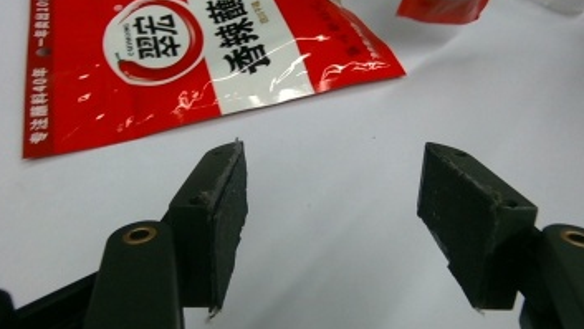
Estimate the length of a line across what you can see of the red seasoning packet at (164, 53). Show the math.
Physical span: about 22.0 cm
Edges: (27, 69), (371, 31)
Span in the image = sqrt((371 - 27)^2 + (69 - 31)^2) = 346 px
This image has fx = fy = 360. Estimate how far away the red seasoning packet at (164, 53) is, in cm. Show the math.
Depth = focal length * physical span / span in the image = 360 * 22.0 / 346 = 22.9 cm
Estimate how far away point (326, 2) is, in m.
0.262
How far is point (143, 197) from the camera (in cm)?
17.7
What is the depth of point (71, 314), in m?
0.062
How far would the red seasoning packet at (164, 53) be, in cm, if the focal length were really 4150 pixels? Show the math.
Depth = focal length * physical span / span in the image = 4150 * 22.0 / 346 = 263.9 cm
